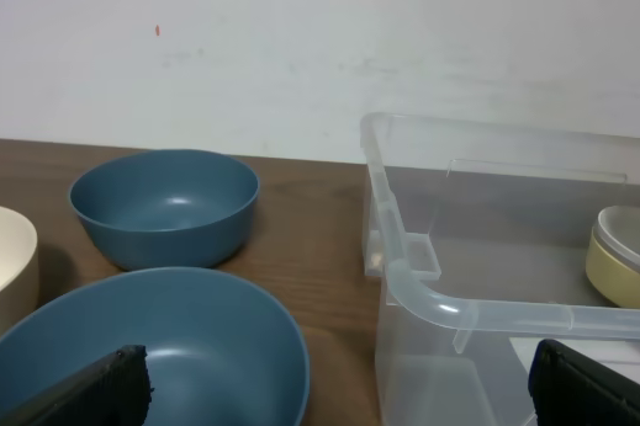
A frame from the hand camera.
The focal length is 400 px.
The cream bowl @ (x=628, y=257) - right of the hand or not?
Yes.
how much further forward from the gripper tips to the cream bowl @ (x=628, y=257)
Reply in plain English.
Close to 21.8 centimetres.
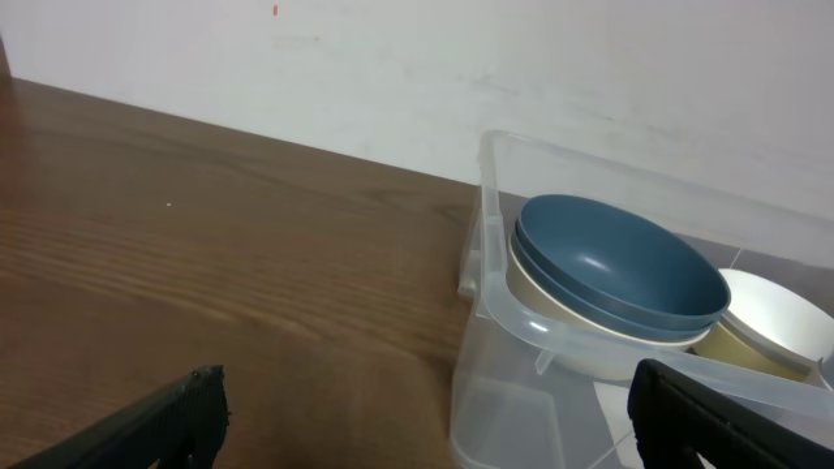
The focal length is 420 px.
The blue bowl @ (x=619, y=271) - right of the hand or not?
Yes.
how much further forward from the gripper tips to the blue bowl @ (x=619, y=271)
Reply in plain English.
Close to 26.7 centimetres.
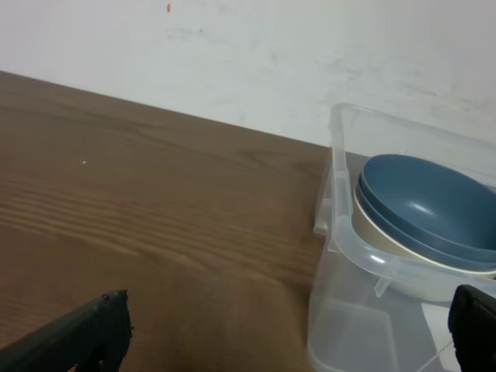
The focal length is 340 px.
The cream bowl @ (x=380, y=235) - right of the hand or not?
Yes.
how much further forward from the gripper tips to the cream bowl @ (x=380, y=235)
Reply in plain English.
Close to 18.1 centimetres.
